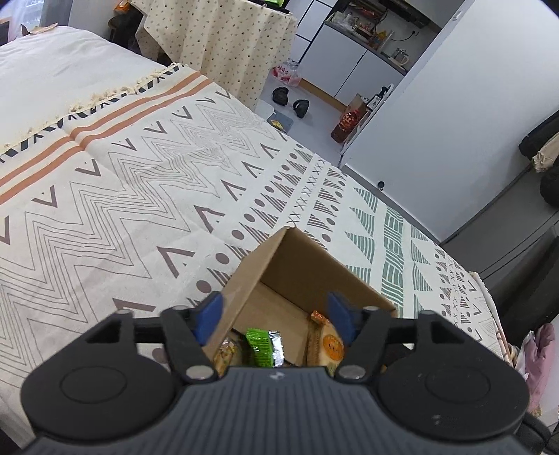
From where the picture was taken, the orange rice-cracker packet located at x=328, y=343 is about 26 centimetres away.
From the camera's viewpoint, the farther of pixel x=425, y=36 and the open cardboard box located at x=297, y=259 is pixel x=425, y=36.
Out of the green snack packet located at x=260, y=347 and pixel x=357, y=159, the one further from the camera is pixel x=357, y=159.
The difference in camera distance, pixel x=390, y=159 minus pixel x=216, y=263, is 113 centimetres.
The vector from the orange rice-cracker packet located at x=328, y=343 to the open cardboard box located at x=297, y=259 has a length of 10 centimetres.
